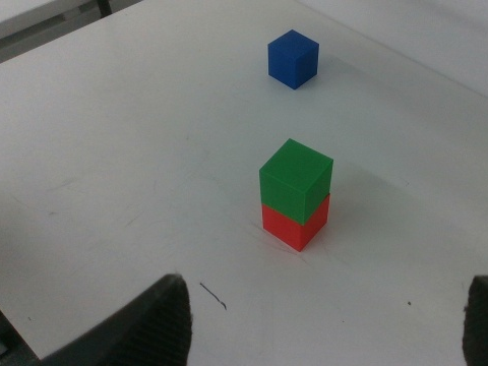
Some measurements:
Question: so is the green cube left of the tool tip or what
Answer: Yes

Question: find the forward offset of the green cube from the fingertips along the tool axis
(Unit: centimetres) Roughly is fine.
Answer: 29 centimetres

